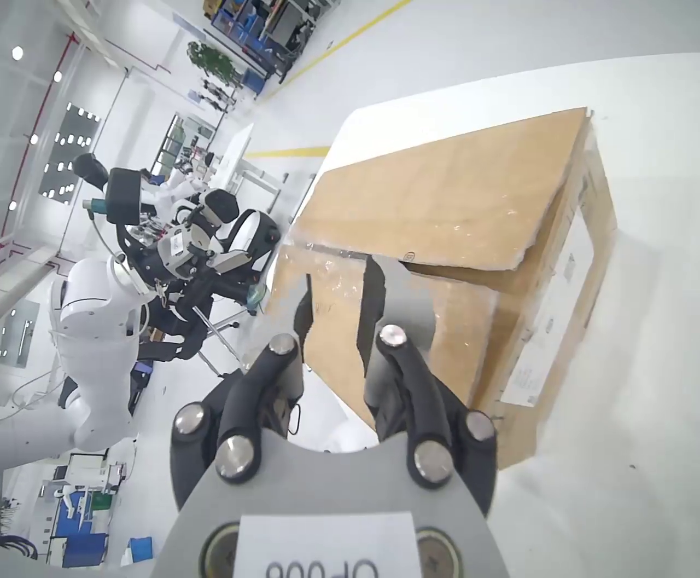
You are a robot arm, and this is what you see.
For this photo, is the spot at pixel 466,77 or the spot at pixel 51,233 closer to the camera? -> spot at pixel 466,77
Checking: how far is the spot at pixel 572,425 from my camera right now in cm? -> 22
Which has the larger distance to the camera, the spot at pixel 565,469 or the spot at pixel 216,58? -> spot at pixel 216,58
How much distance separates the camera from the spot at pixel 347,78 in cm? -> 241
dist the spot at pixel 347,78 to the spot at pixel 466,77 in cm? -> 156
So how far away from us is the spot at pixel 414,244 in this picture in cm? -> 20
